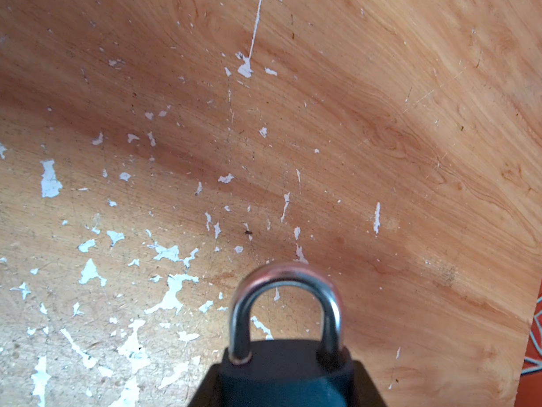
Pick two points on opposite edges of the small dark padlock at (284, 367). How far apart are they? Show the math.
Physical size ≈ 3.7 cm
Opposite edges: (222, 361), (352, 375)
Size in pixels = √((352 − 222)² + (375 − 361)²) = 131 px
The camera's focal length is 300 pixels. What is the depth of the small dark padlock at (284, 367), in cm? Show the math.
Distance = focal length × physical size ÷ size in pixels = 300 × 3.7 ÷ 131 = 8.5 cm
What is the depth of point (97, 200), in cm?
17.9
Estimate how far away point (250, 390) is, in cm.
7.9
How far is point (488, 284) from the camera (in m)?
0.39
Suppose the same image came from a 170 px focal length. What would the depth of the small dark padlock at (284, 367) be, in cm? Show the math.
Distance = focal length × physical size ÷ size in pixels = 170 × 3.7 ÷ 131 = 4.8 cm
